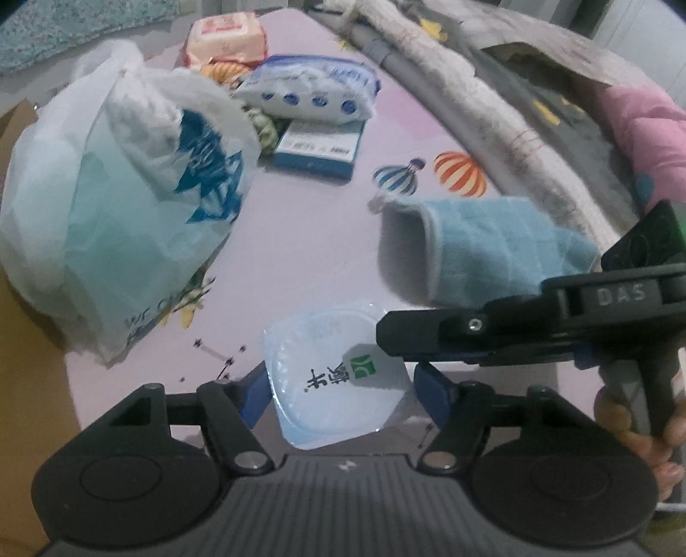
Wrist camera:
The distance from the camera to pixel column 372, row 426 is 11.9cm.
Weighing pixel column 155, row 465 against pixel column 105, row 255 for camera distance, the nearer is pixel column 155, row 465.
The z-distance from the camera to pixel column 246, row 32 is 30.7cm.
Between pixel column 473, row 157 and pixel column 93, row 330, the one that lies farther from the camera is pixel column 473, row 157.
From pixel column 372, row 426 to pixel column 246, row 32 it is 46.6cm.
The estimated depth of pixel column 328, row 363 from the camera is 13.1cm.
